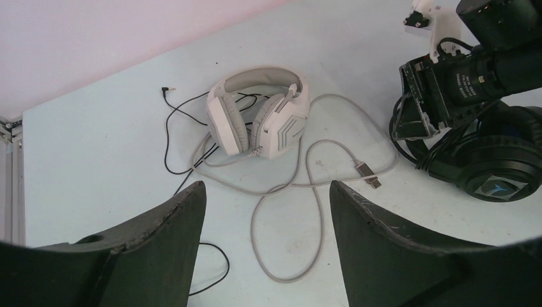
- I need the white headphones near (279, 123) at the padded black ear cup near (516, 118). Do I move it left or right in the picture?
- Right.
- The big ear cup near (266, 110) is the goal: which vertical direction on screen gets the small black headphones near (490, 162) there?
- Up.
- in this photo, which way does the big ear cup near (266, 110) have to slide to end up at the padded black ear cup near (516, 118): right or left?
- Right.
